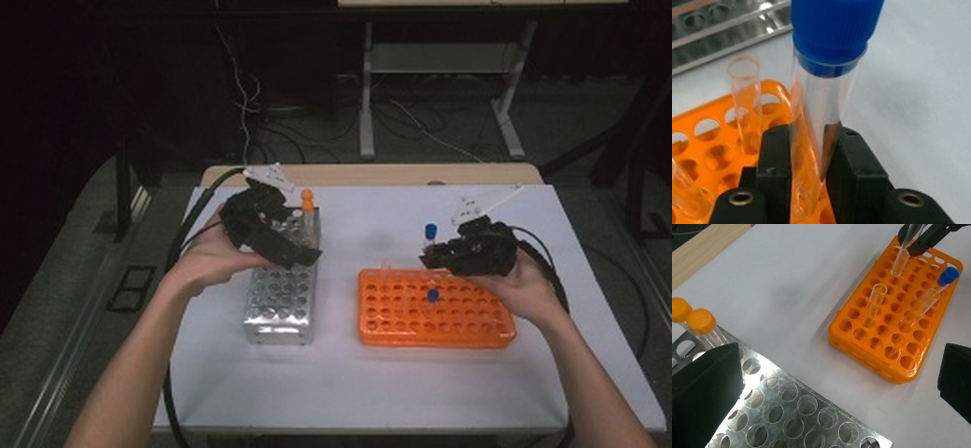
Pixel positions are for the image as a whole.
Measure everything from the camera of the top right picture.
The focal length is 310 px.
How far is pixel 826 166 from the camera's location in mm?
91

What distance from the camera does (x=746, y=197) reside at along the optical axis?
0.225 feet

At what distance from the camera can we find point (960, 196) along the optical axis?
0.240 m

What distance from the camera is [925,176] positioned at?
246 millimetres

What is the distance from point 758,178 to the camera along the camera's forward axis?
0.238ft

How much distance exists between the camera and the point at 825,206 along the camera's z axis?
0.176 m

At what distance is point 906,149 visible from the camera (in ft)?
0.844

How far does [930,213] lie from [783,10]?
0.879 ft

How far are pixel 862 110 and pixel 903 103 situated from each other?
0.122 feet

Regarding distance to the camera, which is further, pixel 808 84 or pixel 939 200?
pixel 939 200

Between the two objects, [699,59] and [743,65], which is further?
[699,59]

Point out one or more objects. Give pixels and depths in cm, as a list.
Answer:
- blue-capped tube (823, 99): 6.5 cm

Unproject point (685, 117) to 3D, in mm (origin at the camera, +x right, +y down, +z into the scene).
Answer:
(-92, 4, 198)

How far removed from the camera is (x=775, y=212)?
0.074m

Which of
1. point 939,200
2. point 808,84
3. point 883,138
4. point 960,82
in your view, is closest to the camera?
point 808,84

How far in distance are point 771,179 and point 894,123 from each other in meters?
0.211

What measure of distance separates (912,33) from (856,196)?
0.944ft

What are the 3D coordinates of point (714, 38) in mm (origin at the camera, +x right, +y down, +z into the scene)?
(-100, -69, 280)
